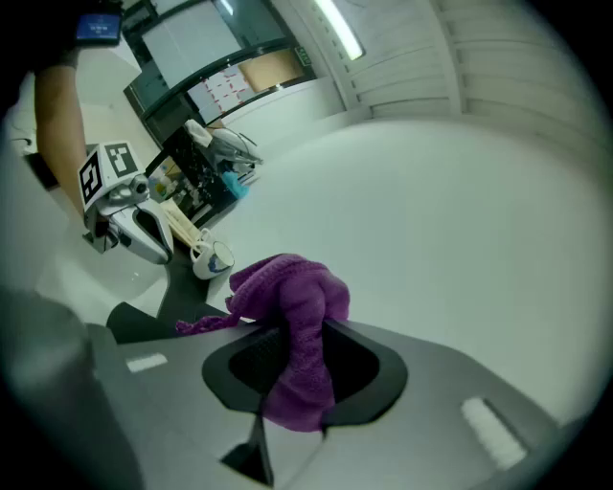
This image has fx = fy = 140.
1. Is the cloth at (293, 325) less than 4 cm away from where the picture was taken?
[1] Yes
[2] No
2
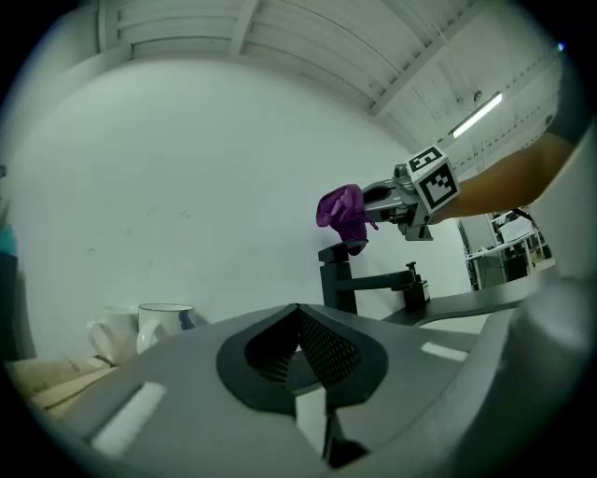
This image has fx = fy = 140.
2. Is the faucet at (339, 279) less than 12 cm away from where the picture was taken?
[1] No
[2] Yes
1
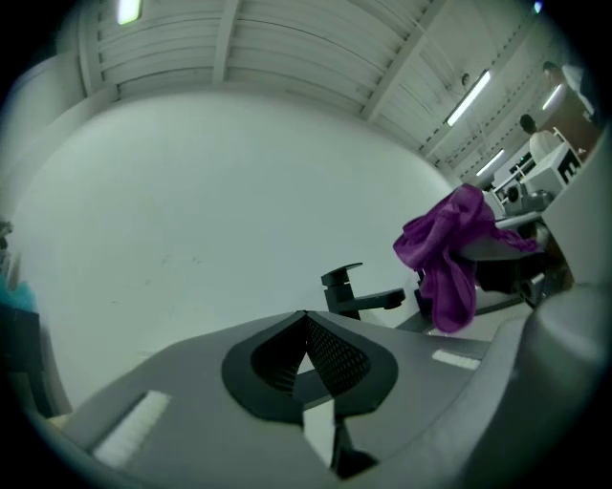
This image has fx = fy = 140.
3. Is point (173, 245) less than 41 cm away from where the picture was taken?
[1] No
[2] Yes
2
